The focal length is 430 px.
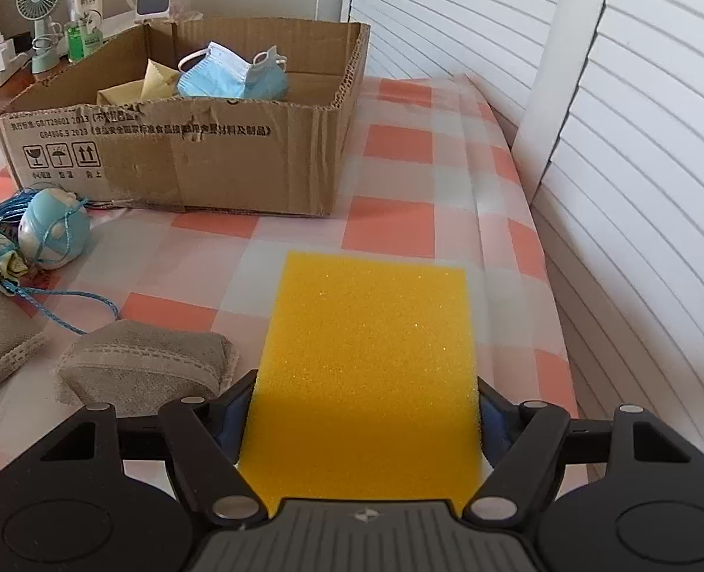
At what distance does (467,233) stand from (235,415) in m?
0.21

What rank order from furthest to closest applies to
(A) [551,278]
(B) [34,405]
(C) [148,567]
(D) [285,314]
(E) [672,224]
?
(A) [551,278] > (E) [672,224] > (B) [34,405] > (D) [285,314] > (C) [148,567]

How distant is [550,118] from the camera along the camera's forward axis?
0.33 m

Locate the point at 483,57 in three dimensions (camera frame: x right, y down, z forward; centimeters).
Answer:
(15.8, -27.8, 46.3)

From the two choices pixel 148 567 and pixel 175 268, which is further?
pixel 175 268

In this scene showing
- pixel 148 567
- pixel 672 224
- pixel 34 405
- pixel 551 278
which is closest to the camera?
pixel 148 567

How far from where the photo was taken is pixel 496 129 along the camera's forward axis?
15.72 inches

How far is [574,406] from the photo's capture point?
196 mm

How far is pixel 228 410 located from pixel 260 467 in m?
0.02

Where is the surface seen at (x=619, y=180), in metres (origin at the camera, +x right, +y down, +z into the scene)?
(0.200, -0.078, 0.277)

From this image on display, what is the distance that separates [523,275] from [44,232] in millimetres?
285

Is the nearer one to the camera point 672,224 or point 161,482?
point 161,482

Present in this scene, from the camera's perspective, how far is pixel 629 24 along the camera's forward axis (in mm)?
224

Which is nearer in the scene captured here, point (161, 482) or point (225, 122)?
point (161, 482)

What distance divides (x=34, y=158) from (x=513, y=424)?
32.1 centimetres

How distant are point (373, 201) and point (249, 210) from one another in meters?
0.08

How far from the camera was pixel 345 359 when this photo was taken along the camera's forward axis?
123 mm

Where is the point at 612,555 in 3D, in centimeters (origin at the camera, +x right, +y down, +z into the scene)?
(3.4, 3.6, 4.2)

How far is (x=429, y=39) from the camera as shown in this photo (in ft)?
1.89

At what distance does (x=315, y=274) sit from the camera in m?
0.14

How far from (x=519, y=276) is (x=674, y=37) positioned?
0.20 meters

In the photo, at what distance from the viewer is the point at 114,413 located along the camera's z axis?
80mm

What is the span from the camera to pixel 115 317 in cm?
20.8
